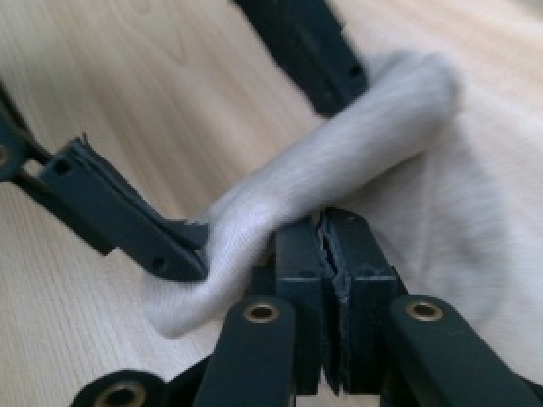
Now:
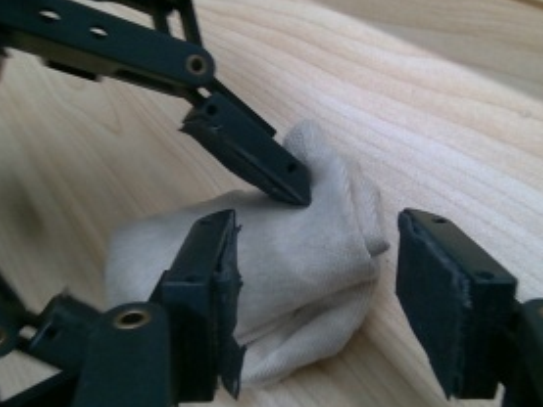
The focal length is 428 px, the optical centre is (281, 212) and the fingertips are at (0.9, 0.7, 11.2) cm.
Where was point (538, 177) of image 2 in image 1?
out of view
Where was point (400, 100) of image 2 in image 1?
[503, 64]
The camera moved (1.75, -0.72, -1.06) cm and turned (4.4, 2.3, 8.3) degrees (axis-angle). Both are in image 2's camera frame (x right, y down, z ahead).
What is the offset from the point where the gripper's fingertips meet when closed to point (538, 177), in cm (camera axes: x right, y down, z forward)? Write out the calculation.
Match in image 1: out of view, so can't triangulate
Depth ≈ 13.9 cm
Right of the camera = (x − centre x) × depth ÷ focal length = (538 − 281) × 13.9 ÷ 428 = 8.3 cm
Down from the camera = (y − centre y) × depth ÷ focal length = (177 − 212) × 13.9 ÷ 428 = -1.1 cm
Offset = (right, down, depth) − fingertips = (8.3, -1.1, 13.9) − (0.9, 0.7, 11.2) = (7.4, -1.8, 2.7) cm
Between the fingers? no
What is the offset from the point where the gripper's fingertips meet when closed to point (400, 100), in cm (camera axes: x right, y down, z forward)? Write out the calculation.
Match in image 1: (503, 64)
Lens distortion: small
Without the rotation = (503, 64) rotated by (-4.4, -2.3, -8.3) degrees = (456, 74)
Shift in x = 456 − 400 = 56 px
Pixels from centre = 456 − 281 = 175 px
Depth = (focal length × move right − pixels from centre × move ahead) ÷ shift = (428 × 1.75 − 175 × (-1.06)) ÷ 56 = (749 − (-185.5)) ÷ 56 = 934.5 ÷ 56 = 16.7 cm
Right of the camera = (x − centre x) × depth ÷ focal length = (400 − 281) × 16.7 ÷ 428 = 4.6 cm
Down from the camera = (y − centre y) × depth ÷ focal length = (100 − 212) × 16.7 ÷ 428 = -4.4 cm
Offset = (right, down, depth) − fingertips = (4.6, -4.4, 16.7) − (0.9, 0.7, 11.2) = (3.7, -5.1, 5.5) cm
Between the fingers? no
